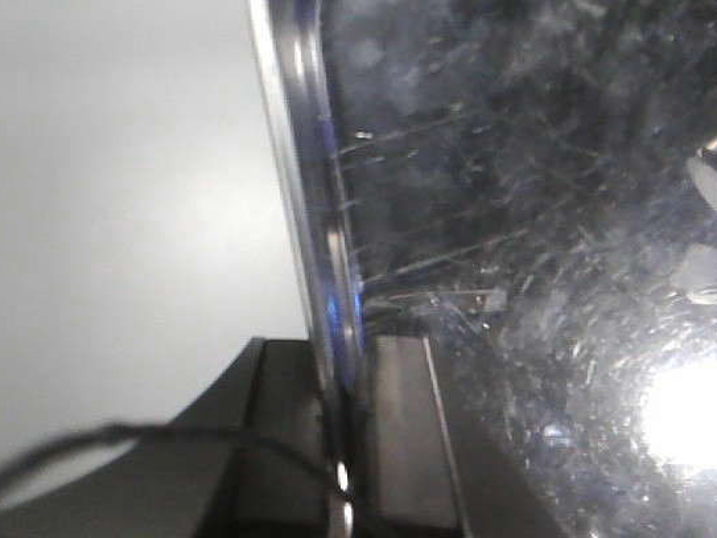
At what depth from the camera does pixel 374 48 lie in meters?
0.15

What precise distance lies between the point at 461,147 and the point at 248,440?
98mm

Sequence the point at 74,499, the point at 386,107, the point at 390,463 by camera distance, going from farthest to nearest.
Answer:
the point at 386,107 > the point at 390,463 > the point at 74,499

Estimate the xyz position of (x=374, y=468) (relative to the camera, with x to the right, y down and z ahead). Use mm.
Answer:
(2, 26, 87)

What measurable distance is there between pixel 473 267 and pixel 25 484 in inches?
11.46

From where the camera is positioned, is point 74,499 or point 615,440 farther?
point 615,440

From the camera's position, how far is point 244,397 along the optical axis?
0.10 meters

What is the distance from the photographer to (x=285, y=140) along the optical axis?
141mm

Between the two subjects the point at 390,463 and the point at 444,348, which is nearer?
the point at 390,463

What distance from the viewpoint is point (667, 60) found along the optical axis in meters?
0.16

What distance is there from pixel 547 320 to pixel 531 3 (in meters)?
0.08

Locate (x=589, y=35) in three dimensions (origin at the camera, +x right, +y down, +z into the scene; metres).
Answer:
(0.056, -0.057, 0.159)

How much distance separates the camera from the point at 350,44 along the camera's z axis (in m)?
0.15

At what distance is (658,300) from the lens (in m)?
0.17

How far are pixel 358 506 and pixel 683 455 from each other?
0.13m

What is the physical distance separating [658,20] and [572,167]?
4.1 cm

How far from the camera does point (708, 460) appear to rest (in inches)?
7.07

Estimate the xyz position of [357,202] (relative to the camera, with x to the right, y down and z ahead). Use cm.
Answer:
(0.0, -1.6, 15.6)

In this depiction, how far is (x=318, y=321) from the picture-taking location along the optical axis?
116 millimetres

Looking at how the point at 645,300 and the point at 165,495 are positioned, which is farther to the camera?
the point at 645,300

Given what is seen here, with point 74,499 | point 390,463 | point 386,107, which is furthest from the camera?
point 386,107

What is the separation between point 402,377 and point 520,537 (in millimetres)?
38

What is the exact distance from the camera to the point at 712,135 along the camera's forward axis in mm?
169
